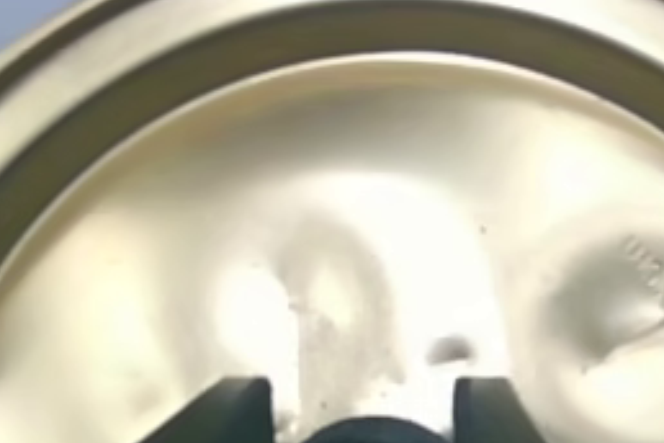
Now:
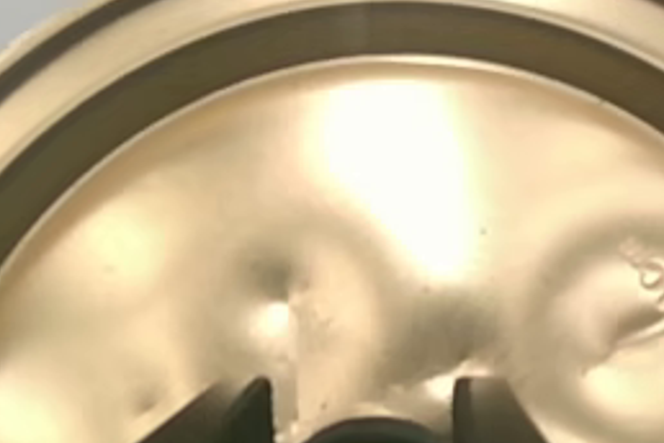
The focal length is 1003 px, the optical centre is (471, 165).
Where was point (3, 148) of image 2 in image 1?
moved
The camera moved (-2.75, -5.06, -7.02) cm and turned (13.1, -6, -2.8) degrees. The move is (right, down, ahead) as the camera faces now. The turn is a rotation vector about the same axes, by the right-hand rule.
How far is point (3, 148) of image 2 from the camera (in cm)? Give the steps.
Match in image 1: it moved, so can't triangulate
Depth ≈ 14.1 cm
